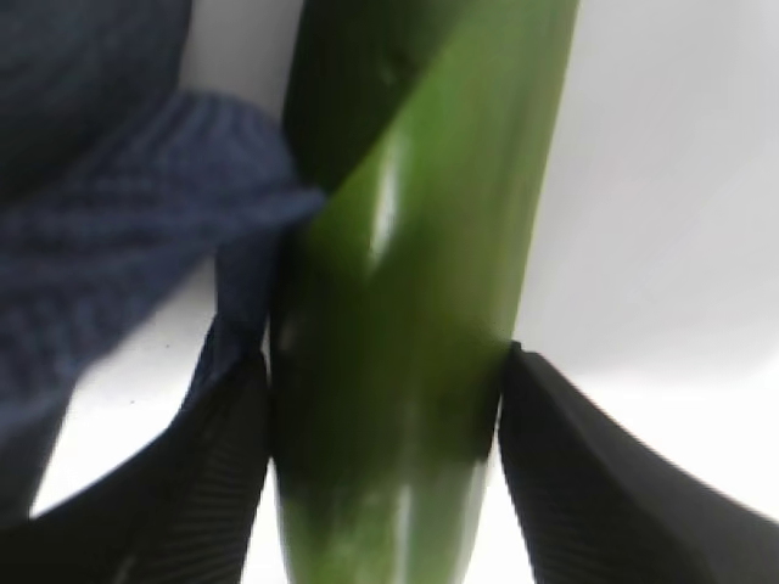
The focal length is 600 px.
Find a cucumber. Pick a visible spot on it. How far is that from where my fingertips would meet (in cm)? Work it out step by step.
Where the fingertips would meet: at (386, 395), depth ≈ 12.1 cm
Cucumber: at (420, 114), depth ≈ 8.8 cm
Forward = object depth - fingertip depth = 8.8 - 12.1 = -3.3 cm
Right of the fingertips ≈ 0.5 cm
Down from the fingertips ≈ -4.8 cm
Straight-line distance = √(forward² + right² + down²) = √((-3.3)² + 0.5² + (-4.8)²) = 5.8 cm
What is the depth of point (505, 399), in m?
0.114
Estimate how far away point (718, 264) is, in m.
0.120
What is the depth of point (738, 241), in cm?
11.8
